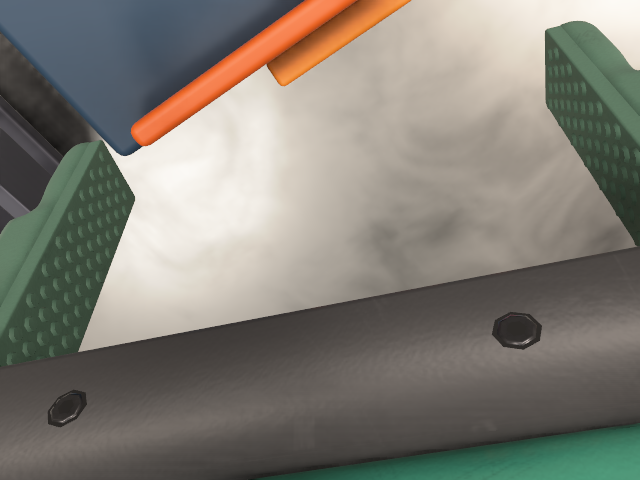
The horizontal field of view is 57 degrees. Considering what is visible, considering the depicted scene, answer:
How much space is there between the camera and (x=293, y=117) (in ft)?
0.900

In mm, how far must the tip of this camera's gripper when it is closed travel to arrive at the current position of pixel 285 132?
131

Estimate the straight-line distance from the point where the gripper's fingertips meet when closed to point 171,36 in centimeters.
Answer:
6.2

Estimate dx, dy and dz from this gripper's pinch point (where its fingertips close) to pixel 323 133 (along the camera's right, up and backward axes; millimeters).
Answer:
(2, 20, -130)

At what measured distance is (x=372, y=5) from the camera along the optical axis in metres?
0.178

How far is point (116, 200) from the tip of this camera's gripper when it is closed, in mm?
57

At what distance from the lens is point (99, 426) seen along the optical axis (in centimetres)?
6.4

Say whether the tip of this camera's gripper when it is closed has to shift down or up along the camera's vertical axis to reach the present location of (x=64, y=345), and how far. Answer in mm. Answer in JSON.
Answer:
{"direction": "down", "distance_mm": 52}

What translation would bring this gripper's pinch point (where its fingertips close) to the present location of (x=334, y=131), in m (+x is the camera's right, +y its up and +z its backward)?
(0.007, 0.021, -0.130)

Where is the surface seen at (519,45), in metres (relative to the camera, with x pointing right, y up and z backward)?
(0.089, 0.087, -0.263)

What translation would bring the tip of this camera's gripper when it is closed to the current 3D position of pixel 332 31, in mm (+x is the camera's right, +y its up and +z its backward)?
(4, 34, -31)

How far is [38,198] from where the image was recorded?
0.242 metres

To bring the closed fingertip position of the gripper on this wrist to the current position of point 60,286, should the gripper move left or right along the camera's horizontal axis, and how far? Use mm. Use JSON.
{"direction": "left", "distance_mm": 53}

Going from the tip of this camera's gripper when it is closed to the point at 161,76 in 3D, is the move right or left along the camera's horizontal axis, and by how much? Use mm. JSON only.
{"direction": "left", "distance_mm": 50}

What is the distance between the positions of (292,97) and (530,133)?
118 mm

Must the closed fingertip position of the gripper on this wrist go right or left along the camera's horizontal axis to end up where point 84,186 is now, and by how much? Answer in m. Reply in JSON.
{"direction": "left", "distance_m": 0.056}

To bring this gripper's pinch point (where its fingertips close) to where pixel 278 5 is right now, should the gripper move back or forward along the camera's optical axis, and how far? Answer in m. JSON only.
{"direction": "forward", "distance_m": 0.026}

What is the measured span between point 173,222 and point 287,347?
0.813ft

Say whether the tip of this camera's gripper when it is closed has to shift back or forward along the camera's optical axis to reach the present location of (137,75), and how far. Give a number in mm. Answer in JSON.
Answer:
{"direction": "forward", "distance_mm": 35}

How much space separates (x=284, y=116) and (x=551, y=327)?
0.229m
